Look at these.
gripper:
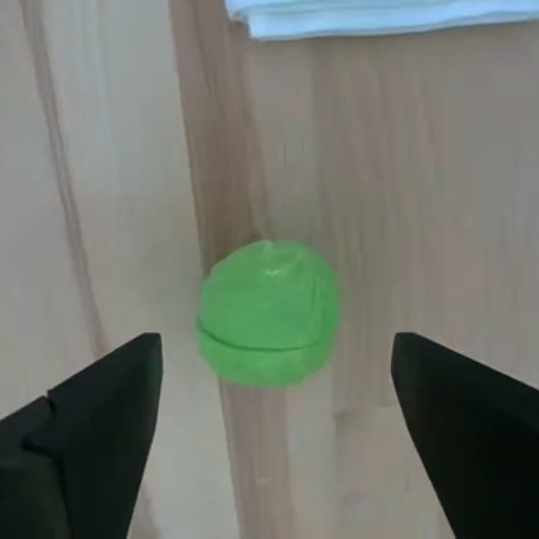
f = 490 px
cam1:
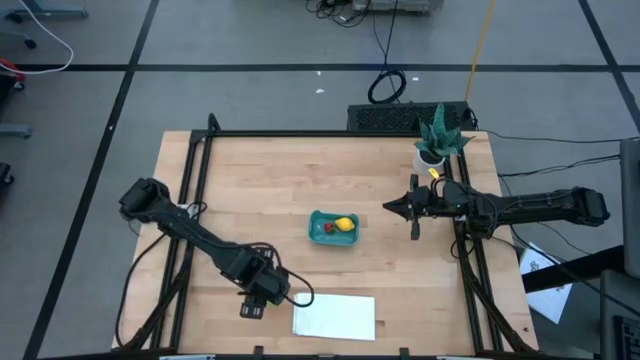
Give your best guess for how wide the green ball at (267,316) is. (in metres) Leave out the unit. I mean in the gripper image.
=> 0.044
